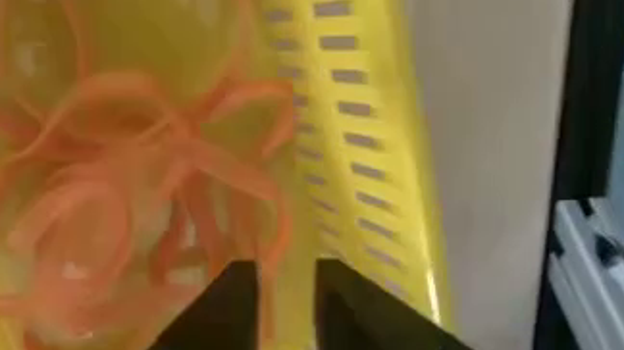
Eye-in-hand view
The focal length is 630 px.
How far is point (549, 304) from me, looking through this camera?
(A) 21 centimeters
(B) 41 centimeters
(A) 21 centimeters
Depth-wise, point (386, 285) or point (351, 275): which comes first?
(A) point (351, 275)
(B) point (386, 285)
(A) point (351, 275)
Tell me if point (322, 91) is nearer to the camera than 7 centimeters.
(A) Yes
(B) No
(B) No
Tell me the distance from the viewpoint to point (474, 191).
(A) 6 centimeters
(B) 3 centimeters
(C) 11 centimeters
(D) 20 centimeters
(D) 20 centimeters
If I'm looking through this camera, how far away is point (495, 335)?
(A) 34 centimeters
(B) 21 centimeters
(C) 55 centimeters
(B) 21 centimeters
